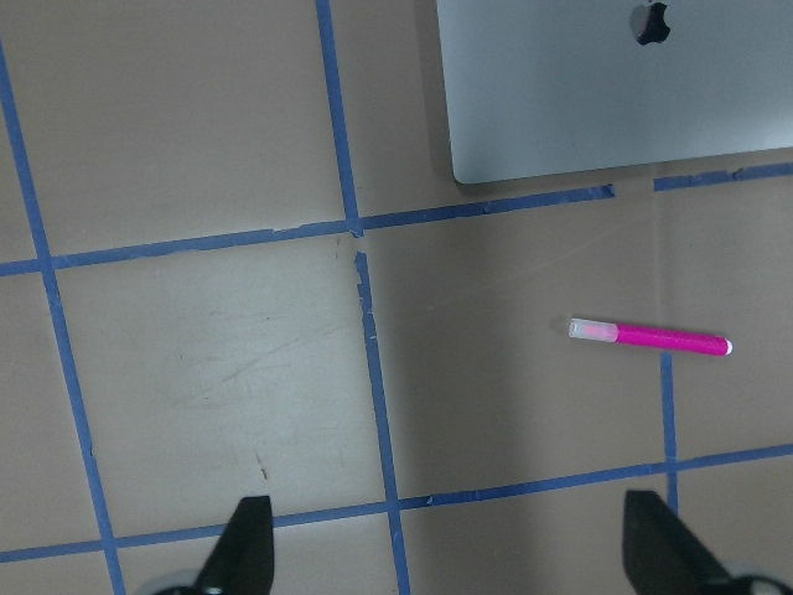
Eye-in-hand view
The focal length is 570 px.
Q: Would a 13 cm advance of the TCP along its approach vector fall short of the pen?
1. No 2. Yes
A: 2. Yes
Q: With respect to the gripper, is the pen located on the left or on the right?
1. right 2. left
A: 1. right
